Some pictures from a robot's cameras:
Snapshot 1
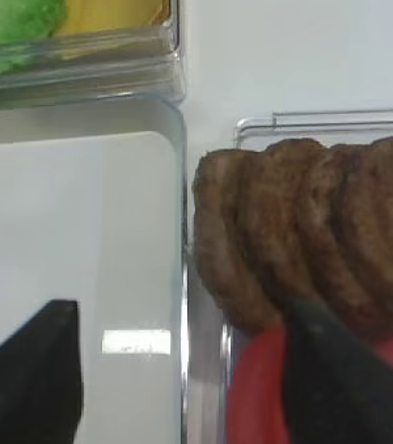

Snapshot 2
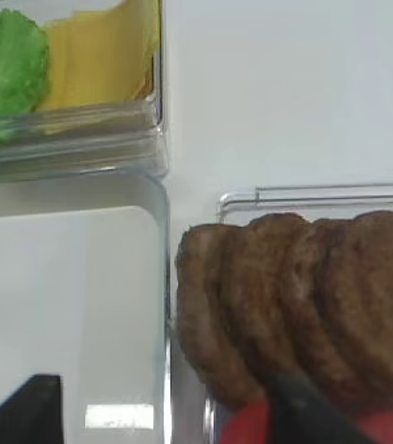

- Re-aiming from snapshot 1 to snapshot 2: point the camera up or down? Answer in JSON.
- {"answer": "up"}
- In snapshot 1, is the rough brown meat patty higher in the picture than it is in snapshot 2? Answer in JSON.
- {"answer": "yes"}
